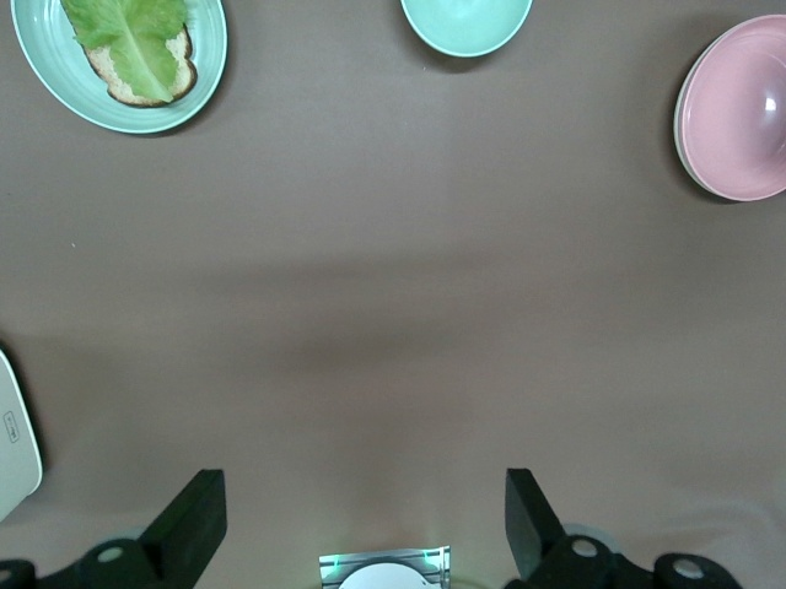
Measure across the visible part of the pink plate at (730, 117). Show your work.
Actual span ≈ 18.1 cm
Edge pixels: (730, 31), (730, 198)
Apparent span = 198 − 31 = 167 px
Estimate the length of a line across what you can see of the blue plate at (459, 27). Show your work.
Actual span ≈ 10.4 cm
Edge pixels: (414, 28), (518, 28)
Apparent span = 518 − 414 = 104 px
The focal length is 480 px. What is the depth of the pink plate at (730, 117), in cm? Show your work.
Distance = focal length × actual span / apparent span = 480 × 18.1 / 167 = 52.0 cm
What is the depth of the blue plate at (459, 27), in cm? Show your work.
Distance = focal length × actual span / apparent span = 480 × 10.4 / 104 = 48.0 cm
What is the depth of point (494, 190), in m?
0.564
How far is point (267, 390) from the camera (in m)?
0.610
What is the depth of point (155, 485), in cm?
63.5
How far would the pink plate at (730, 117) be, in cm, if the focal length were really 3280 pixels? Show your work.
Distance = focal length × actual span / apparent span = 3280 × 18.1 / 167 = 355.5 cm
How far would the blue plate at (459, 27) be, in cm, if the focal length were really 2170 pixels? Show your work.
Distance = focal length × actual span / apparent span = 2170 × 10.4 / 104 = 217.0 cm
